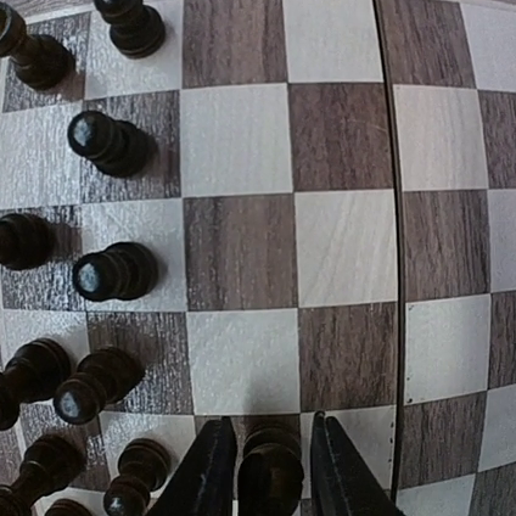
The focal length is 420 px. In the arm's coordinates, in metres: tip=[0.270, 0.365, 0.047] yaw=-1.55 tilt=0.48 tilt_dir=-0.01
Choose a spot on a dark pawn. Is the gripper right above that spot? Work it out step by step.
Dark pawn: pixel (136, 33)
Going straight down, the gripper lands at: (270, 434)
Error right in the image: about -0.034 m
Error up in the image: about 0.104 m
Image right, in the arm's axes = (cos(yaw), sin(yaw)) = (cos(-1.55), sin(-1.55)) = (0.021, -1.000)
Image up, in the arm's axes = (-sin(yaw), cos(yaw)) = (1.000, 0.021)
Move = error right * image right + error up * image up = -0.034 * (0.021, -1.000) + 0.104 * (1.000, 0.021) = (0.103, 0.036) m
New position = tip + move = (0.270, 0.365) + (0.103, 0.036) = (0.373, 0.401) m
Distance to move = sqrt(0.103^2 + 0.036^2) = 0.109 m
Lined up (within 0.02 m)? 0.109 >= 0.02, so no
